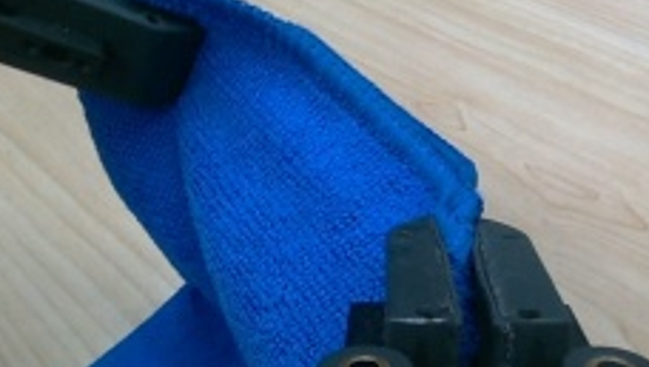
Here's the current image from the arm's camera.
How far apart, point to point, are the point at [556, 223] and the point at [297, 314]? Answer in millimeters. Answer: About 182 millimeters.
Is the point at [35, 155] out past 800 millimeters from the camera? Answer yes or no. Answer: No.
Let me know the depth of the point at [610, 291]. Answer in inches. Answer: About 9.0 inches.
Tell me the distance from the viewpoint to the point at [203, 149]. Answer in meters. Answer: About 0.134 meters.
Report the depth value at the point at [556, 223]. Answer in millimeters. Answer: About 255 millimeters.
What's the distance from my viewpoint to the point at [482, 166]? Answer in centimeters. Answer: About 28.5 centimeters.
